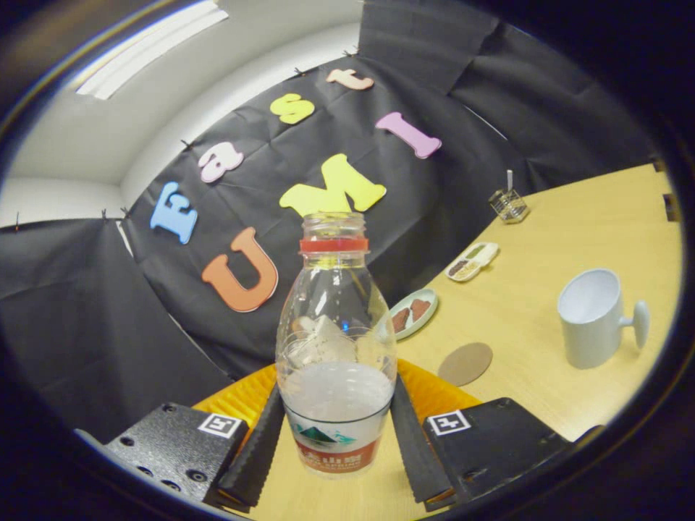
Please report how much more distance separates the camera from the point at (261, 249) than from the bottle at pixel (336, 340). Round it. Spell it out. Seventy-nine centimetres
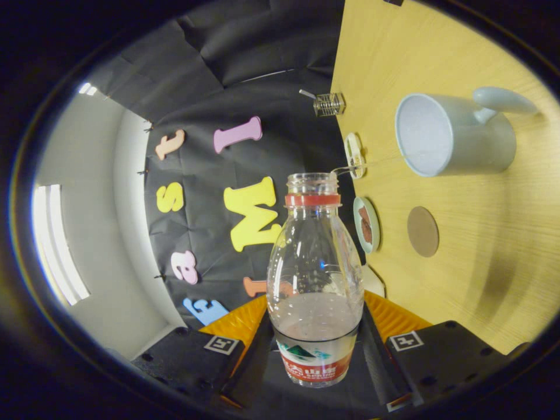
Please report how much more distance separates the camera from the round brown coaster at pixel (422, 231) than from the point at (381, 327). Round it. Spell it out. Twenty centimetres
